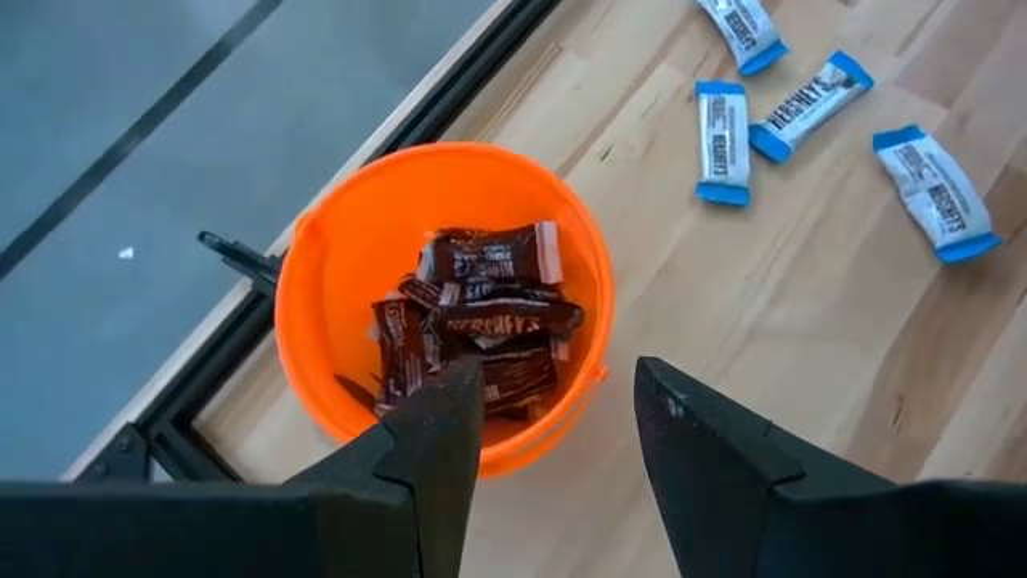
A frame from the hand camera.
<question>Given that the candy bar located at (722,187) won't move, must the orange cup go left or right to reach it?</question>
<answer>right</answer>
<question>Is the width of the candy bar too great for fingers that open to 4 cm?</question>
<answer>No</answer>
